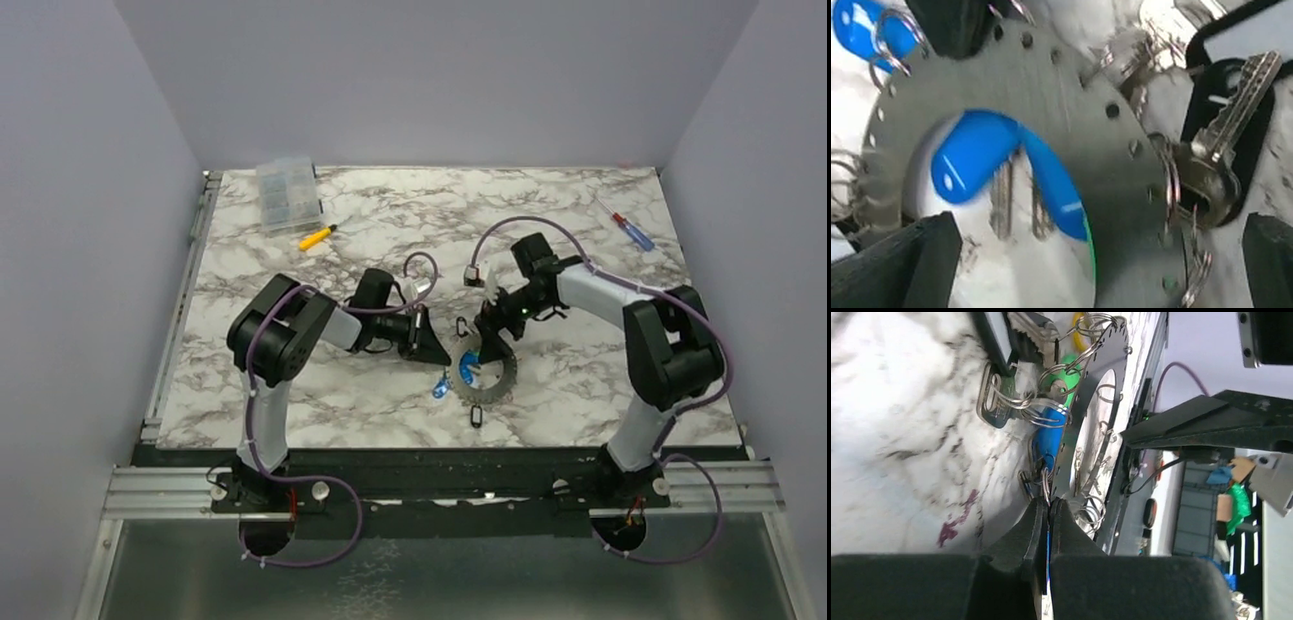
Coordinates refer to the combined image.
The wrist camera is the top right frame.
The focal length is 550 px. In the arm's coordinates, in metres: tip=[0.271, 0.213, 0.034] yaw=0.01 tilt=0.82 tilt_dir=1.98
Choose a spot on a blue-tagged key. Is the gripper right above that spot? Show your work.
Blue-tagged key: at (978, 156)
Where the gripper would land: (1097, 230)
Offset right in the image ≈ -0.049 m
Offset up in the image ≈ 0.017 m
Image right, in the arm's axes = (cos(yaw), sin(yaw)) = (cos(0.01), sin(0.01)) = (1.000, 0.010)
Image up, in the arm's axes = (-sin(yaw), cos(yaw)) = (-0.010, 1.000)
Move = offset right × image right + offset up × image up = -0.049 × (1.000, 0.010) + 0.017 × (-0.010, 1.000) = (-0.049, 0.017) m
Target = tip + move = (0.271, 0.213) + (-0.049, 0.017) = (0.222, 0.230) m
Length of the move = √((-0.049)² + 0.017²) = 0.052 m
Lined up (within 0.02 m)? 0.052 ≥ 0.02, so no
